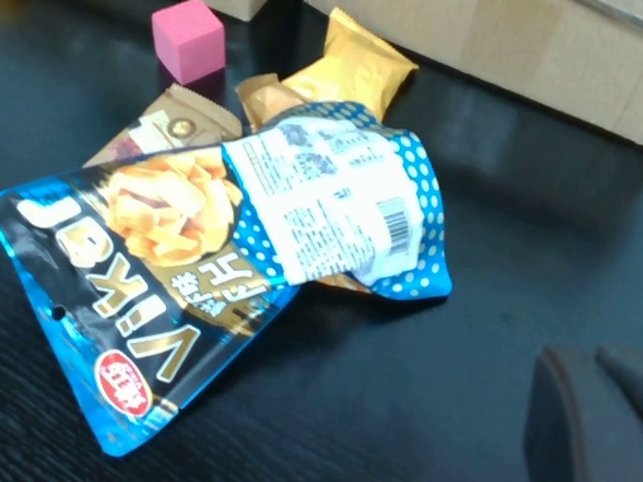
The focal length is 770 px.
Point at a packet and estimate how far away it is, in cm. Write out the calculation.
Pixel: (153, 261)
Edge pixels: (45, 332), (422, 146)
Span in pixels = √((422 - 45)² + (332 - 146)²) = 420 px
True span ≈ 23.0 cm
Distance = focal length × true span / span in pixels = 770 × 23.0 / 420 = 42.2 cm
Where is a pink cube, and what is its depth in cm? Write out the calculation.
Pixel: (187, 33)
Edge pixels: (177, 5), (203, 76)
Span in pixels = √((203 - 177)² + (76 - 5)²) = 76 px
True span ≈ 5.1 cm
Distance = focal length × true span / span in pixels = 770 × 5.1 / 76 = 51.7 cm
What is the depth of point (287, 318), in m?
0.433
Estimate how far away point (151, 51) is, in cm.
55.4
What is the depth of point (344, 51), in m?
0.520
